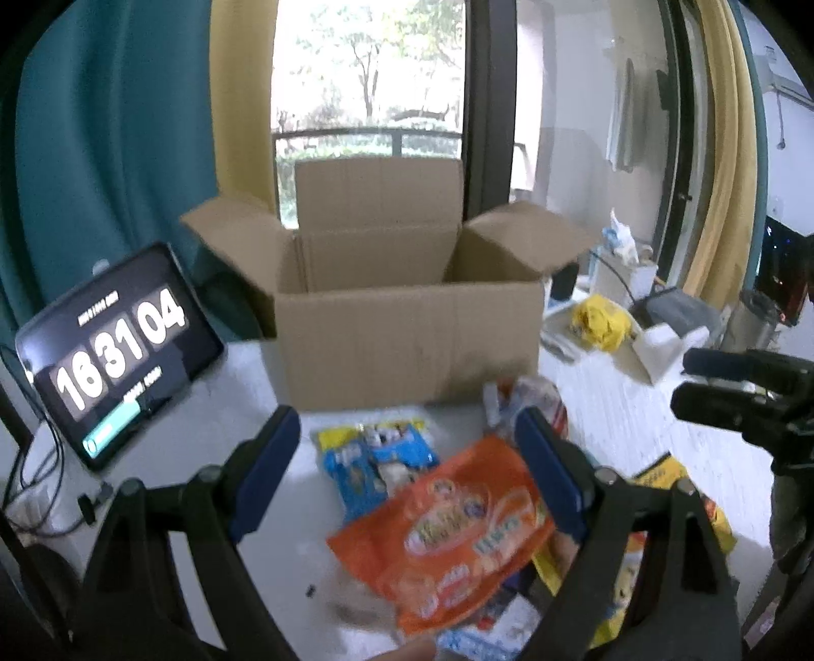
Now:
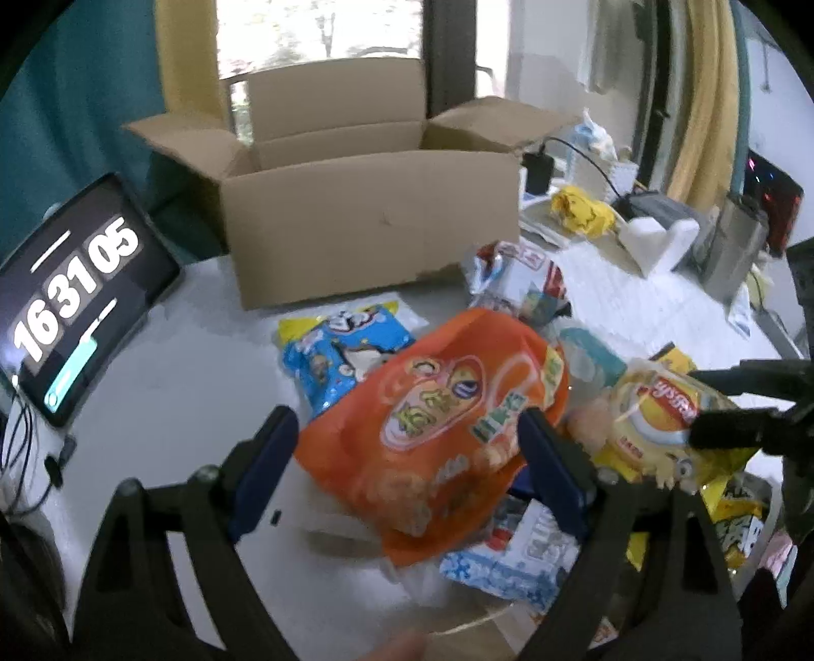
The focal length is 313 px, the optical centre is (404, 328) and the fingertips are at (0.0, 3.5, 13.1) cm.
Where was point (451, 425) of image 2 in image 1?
[459, 539]
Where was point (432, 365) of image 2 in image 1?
[449, 487]
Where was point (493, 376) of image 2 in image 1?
[497, 502]
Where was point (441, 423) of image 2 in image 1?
[452, 537]
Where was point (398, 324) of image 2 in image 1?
[424, 443]
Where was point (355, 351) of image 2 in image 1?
[386, 465]
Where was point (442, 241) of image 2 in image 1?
[468, 368]
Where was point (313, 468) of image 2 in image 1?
[347, 561]
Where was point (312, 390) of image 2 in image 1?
[347, 495]
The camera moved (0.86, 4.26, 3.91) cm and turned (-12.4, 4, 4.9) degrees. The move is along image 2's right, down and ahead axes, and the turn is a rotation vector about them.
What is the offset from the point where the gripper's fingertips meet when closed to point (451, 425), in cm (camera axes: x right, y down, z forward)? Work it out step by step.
Match in image 1: (459, 539)
Lens distortion: too large to triangulate
Depth by eye: about 13.9 cm
Right of the camera: about 2.2 cm
Down from the camera: about 4.5 cm
From the fingertips = (right, down, depth) - fingertips = (2.2, 4.5, 13.9) - (0.0, 3.5, 13.1) = (2.2, 1.0, 0.8) cm
Between the fingers? maybe
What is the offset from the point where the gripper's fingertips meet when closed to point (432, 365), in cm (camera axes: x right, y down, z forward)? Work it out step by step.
Match in image 1: (449, 487)
Lens distortion: too large to triangulate
Depth by eye: about 17.7 cm
Right of the camera = (x - centre x) * depth / focal length = (432 - 404) * 17.7 / 313 = 1.6 cm
Down from the camera = (y - centre y) * depth / focal length = (365 - 328) * 17.7 / 313 = 2.1 cm
From the fingertips = (right, down, depth) - fingertips = (1.6, 2.1, 17.7) - (0.0, 3.5, 13.1) = (1.6, -1.4, 4.6) cm
Between the fingers? no
